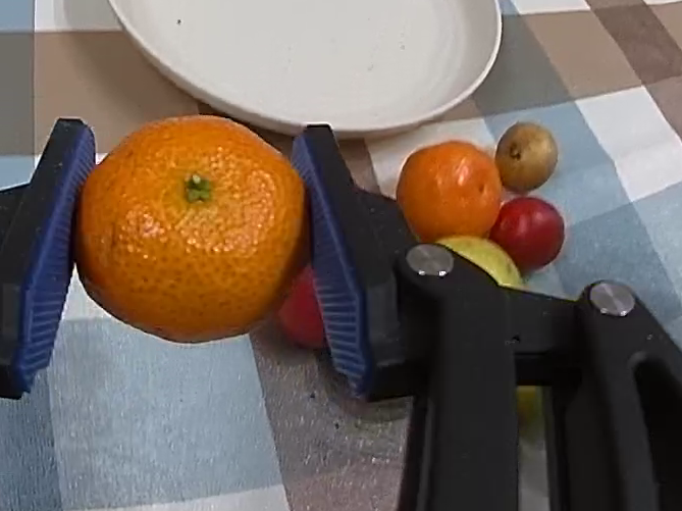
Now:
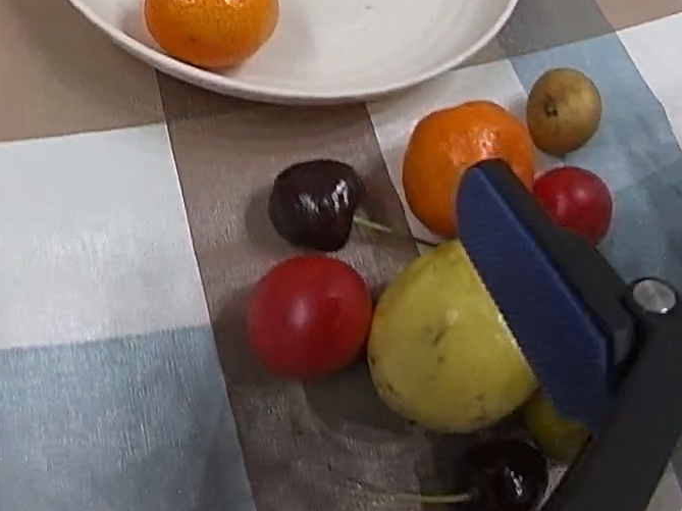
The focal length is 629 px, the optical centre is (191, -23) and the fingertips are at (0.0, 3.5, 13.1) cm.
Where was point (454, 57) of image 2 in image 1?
[437, 108]
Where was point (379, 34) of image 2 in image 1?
[378, 88]
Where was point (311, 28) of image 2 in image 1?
[323, 78]
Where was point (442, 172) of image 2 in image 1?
[430, 191]
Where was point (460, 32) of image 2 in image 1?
[443, 90]
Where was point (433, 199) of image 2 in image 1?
[421, 212]
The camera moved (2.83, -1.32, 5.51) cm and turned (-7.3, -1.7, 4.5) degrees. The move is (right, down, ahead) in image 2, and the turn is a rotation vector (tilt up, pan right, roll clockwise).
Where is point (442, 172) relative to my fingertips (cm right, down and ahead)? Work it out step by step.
In image 1: (430, 191)
Lens distortion: large, but it has little effect on this depth
With the camera's turn undone = (430, 191) rotated by (7.3, 1.7, -4.5) degrees = (456, 87)
Shift in y = 87 - 172 = -85 px
Pixels from centre = 87 - (-23) = 110 px
Depth = (focal length * move down - pixels from centre * move ahead) / shift = (629 * (-1.32) - 110 * 5.51) / (-85) = (-830.28 - 606.1) / (-85) = -1436.38 / (-85) = 16.9 cm
Right of the camera ≈ 7.4 cm
Down from the camera ≈ 5.8 cm
Offset = (right, down, depth) - fingertips = (7.4, 5.8, 16.9) - (0.0, 3.5, 13.1) = (7.4, 2.3, 3.8) cm
Between the fingers? no
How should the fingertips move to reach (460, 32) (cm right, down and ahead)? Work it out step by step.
In image 1: (443, 90)
Lens distortion: too large to triangulate
Estimated depth ≈ 24.3 cm
Right of the camera ≈ 11.1 cm
Down from the camera ≈ 2.3 cm
Offset = (right, down, depth) - fingertips = (11.1, 2.3, 24.3) - (0.0, 3.5, 13.1) = (11.1, -1.2, 11.2) cm
Between the fingers? no
